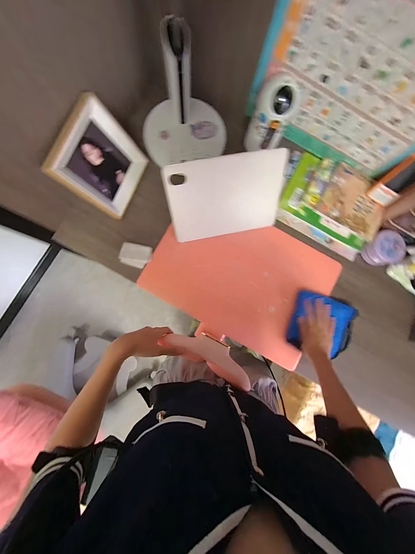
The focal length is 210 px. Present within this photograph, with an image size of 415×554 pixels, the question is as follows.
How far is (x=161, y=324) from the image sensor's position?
1211 millimetres

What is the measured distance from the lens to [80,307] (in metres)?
1.361

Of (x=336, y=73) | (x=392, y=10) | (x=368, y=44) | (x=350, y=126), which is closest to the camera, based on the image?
(x=392, y=10)

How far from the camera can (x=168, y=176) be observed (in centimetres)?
42.6

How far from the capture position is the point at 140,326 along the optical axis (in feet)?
3.913

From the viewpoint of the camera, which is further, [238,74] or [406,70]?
[238,74]

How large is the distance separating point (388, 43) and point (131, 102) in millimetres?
518

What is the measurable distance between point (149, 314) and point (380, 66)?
3.941 feet

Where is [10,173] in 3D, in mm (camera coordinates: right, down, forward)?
(-349, -183, 368)

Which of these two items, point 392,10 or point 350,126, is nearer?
point 392,10

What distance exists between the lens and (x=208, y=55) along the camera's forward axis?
20.09 inches

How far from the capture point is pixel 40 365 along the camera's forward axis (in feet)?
4.121

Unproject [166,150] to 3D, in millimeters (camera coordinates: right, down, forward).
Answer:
(-112, -346, 568)

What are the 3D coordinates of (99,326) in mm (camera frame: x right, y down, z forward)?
(-731, 336, 1413)

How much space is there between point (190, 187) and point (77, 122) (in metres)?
0.249

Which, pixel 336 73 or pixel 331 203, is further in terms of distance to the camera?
pixel 331 203

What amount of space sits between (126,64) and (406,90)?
0.558 m

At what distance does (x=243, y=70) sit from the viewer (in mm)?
480

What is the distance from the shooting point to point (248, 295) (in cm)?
57.2

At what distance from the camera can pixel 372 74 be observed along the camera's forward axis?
1.246 feet

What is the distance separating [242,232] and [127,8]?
1.637 feet

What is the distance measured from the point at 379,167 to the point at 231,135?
15.50 inches

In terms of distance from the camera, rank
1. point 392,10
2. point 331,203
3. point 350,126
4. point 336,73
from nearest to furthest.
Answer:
point 392,10
point 336,73
point 350,126
point 331,203
